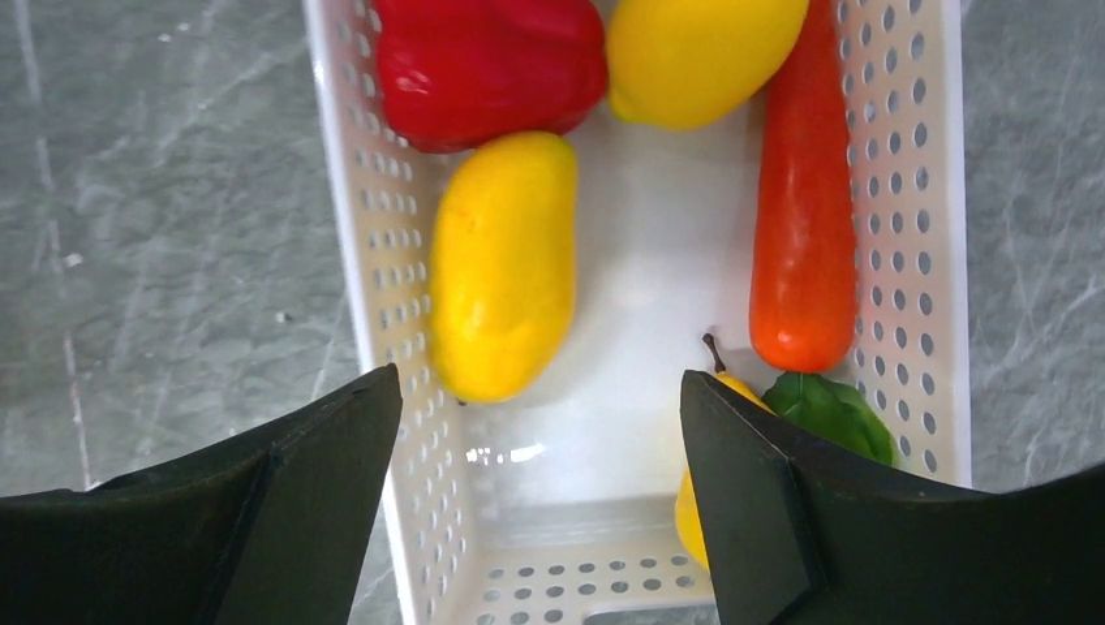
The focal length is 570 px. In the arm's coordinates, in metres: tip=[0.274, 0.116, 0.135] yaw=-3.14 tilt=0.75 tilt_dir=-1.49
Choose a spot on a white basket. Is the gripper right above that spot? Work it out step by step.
White basket: at (530, 487)
Spot straight below the gripper: (566, 328)
Error right in the image ≈ -0.021 m
Error up in the image ≈ -0.088 m
Image right, in the arm's axes = (cos(yaw), sin(yaw)) = (cos(-3.14), sin(-3.14)) = (-1.000, -0.002)
Image up, in the arm's axes = (-sin(yaw), cos(yaw)) = (0.002, -1.000)
Move = error right × image right + error up × image up = -0.021 × (-1.000, -0.002) + (-0.088) × (0.002, -1.000) = (0.021, 0.088) m
Target = tip + move = (0.274, 0.116) + (0.021, 0.088) = (0.295, 0.204) m
Distance to move = √(0.021² + 0.088²) = 0.090 m
Lined up (within 0.02 m)? 0.090 ≥ 0.02, so no
